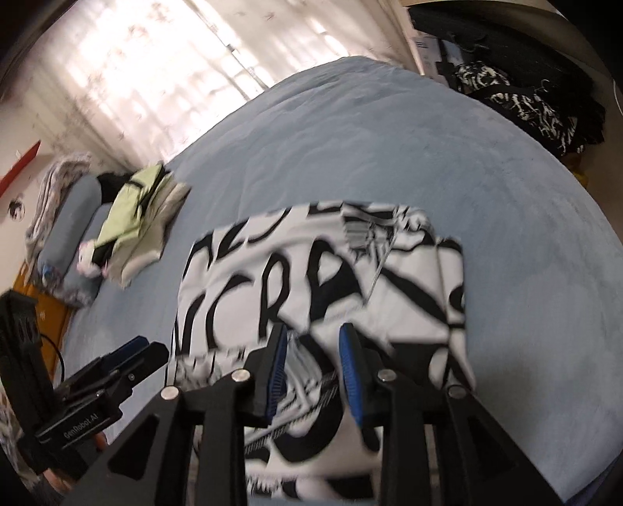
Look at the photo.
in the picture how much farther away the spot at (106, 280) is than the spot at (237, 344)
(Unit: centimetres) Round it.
Roughly 51 cm farther from the camera.

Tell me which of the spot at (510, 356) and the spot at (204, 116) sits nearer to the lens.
Should be the spot at (510, 356).

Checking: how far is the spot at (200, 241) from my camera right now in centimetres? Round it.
Its depth is about 31 cm.

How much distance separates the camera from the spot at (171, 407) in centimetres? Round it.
Somewhere near 6 cm.

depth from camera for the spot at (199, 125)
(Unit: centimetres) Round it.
109 cm from the camera.

